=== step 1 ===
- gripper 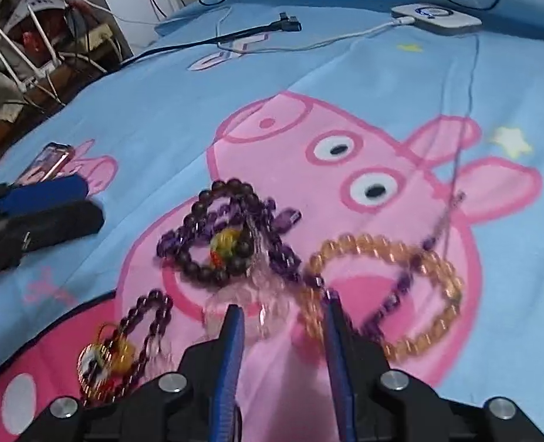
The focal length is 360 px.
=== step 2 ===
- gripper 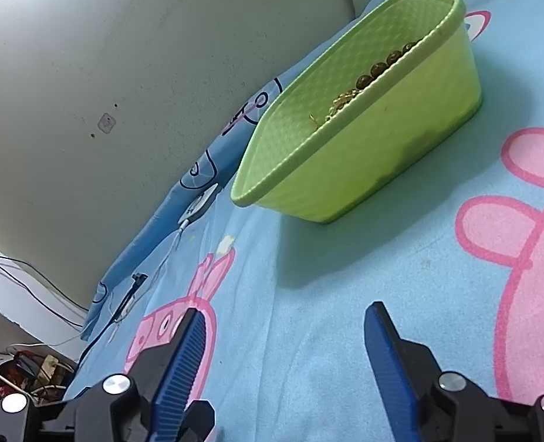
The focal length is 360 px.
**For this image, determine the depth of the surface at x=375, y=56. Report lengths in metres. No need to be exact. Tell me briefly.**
Estimated at 0.28 m.

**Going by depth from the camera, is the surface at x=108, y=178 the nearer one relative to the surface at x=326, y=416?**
No

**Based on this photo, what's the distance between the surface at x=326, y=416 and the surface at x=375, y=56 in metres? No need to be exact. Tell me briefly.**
About 0.27 m.

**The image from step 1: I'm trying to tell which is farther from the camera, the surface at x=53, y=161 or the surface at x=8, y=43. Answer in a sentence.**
The surface at x=8, y=43 lies farther out.

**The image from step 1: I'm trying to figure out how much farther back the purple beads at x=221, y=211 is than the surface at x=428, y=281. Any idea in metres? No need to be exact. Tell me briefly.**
Around 0.07 m deeper.

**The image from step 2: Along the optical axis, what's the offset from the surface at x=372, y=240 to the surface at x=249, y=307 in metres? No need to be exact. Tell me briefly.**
Approximately 0.06 m.

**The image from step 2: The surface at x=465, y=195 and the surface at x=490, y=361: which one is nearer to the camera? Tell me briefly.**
Looks like the surface at x=490, y=361.

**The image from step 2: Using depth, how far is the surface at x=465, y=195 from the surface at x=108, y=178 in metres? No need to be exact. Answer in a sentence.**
They're about 0.59 m apart.

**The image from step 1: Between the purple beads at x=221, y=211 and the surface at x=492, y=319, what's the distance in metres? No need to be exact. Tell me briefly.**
Just about 0.15 m.

